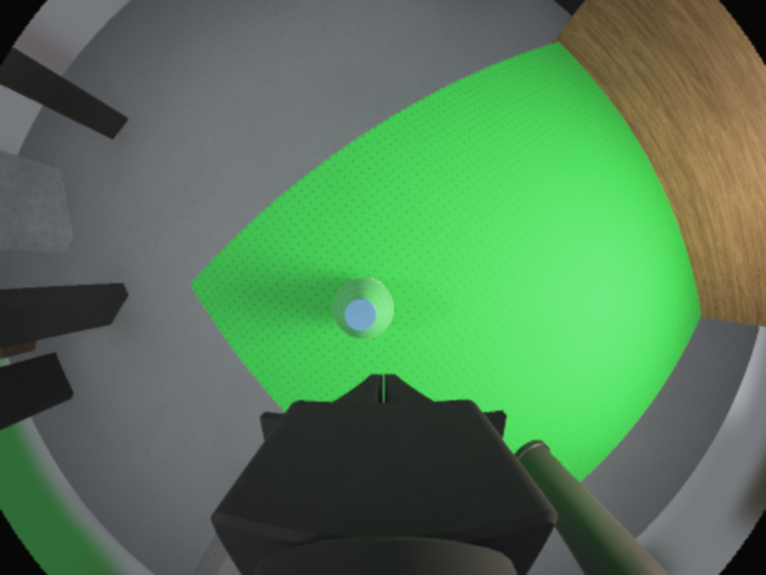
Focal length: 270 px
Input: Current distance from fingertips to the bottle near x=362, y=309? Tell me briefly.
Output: 0.122 meters from the fingertips.
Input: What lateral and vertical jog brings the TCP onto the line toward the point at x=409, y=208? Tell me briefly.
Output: Adjust 0.041 meters to the right and 0.169 meters up.
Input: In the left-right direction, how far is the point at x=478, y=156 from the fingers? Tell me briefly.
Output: It comes to 0.163 meters to the right.
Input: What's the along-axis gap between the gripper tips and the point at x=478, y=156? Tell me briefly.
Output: Around 0.280 meters forward.
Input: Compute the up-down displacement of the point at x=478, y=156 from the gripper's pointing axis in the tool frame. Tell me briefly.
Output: The point at x=478, y=156 is 0.271 meters up.
